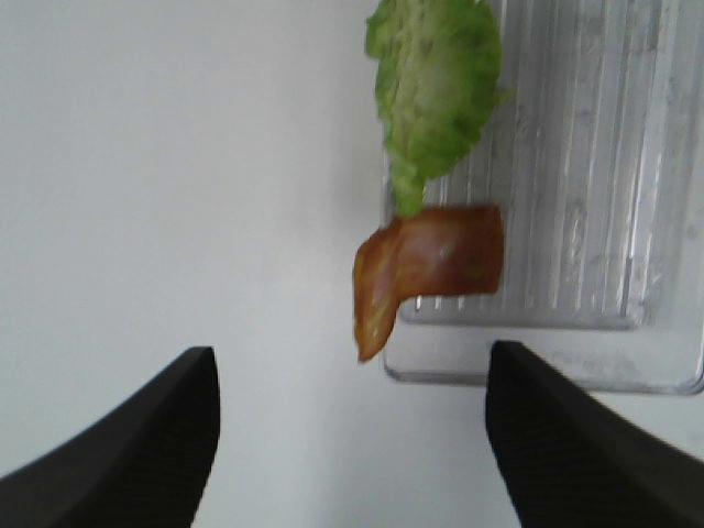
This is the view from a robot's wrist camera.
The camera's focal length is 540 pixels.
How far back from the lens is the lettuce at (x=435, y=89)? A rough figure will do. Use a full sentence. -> The lettuce at (x=435, y=89) sits 10 in from the camera.
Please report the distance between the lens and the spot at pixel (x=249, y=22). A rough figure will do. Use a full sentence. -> The spot at pixel (x=249, y=22) lies at roughly 10 in from the camera.
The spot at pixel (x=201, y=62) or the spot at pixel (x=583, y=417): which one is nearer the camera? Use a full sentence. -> Of the spot at pixel (x=201, y=62) and the spot at pixel (x=583, y=417), the lower depth value goes to the spot at pixel (x=583, y=417).
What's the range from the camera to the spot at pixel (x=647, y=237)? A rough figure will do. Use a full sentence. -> The camera sees the spot at pixel (x=647, y=237) at a depth of 10 in.
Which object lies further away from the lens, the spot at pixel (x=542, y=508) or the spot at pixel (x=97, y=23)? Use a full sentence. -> Measured from the camera, the farther of the spot at pixel (x=542, y=508) and the spot at pixel (x=97, y=23) is the spot at pixel (x=97, y=23).
